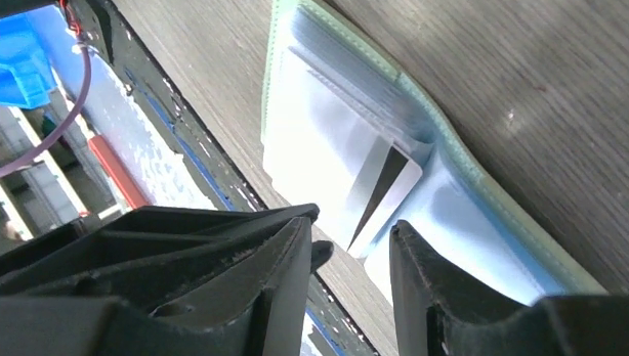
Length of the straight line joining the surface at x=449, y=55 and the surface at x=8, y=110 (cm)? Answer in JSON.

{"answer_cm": 457.1}

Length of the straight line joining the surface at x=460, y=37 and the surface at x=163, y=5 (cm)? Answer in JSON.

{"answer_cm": 21.9}

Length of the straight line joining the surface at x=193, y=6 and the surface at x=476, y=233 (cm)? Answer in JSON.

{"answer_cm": 19.5}

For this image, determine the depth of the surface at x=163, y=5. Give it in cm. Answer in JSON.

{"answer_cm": 27.9}

